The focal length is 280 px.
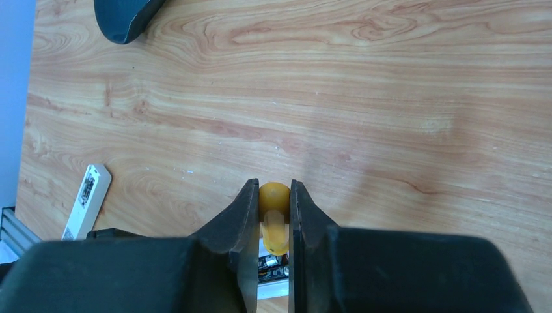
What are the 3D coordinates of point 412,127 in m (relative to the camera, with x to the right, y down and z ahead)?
(0.098, -0.019, 0.195)

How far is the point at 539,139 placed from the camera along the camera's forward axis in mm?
159

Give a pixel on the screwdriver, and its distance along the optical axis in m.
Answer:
(275, 228), 0.126 m

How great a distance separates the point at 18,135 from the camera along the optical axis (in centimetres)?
60.9

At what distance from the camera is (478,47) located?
0.176 metres

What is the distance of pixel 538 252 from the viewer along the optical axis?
0.159 metres

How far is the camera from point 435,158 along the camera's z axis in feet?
0.612

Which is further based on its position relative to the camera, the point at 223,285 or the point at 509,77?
the point at 509,77

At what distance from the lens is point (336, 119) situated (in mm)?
224

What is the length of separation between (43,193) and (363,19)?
0.620 metres

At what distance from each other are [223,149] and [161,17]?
0.658 ft

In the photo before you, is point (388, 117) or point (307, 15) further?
point (307, 15)

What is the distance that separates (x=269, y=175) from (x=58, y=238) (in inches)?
17.88

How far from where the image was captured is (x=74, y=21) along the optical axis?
0.477m

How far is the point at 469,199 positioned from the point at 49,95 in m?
0.661

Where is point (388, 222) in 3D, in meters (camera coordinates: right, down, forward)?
(0.084, 0.048, 0.201)

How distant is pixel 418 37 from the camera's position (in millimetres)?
194

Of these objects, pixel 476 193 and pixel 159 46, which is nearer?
pixel 476 193
